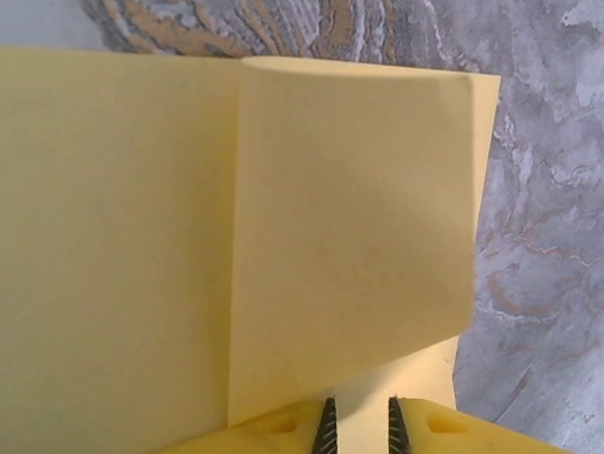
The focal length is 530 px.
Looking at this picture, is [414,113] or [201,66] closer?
[201,66]

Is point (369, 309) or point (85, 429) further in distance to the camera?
point (369, 309)

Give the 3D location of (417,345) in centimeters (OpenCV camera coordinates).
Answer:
(2.3, 2.4, 10.5)

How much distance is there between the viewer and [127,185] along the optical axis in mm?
61

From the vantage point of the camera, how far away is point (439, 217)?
0.324 feet

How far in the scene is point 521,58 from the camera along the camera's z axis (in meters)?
0.106

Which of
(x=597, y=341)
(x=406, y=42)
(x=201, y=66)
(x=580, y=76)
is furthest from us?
(x=597, y=341)

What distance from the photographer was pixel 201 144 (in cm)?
6.5

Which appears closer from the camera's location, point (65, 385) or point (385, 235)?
point (65, 385)

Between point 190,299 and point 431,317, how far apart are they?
0.055 metres

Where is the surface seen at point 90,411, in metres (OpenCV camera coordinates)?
(-0.025, 0.022, 0.066)

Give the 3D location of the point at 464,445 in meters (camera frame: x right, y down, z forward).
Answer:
(0.022, 0.029, 0.069)

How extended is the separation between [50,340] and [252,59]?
0.131 feet

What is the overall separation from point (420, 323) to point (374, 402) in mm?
18

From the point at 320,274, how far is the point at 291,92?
1.11 inches

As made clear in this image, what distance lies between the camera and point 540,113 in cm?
11.7

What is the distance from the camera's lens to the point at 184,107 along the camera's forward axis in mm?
62

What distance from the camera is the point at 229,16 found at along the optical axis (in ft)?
0.208

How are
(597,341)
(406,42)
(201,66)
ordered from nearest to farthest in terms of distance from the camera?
(201,66) → (406,42) → (597,341)

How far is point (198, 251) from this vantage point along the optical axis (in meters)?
0.069

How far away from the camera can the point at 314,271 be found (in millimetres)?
82

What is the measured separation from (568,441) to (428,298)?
145 millimetres
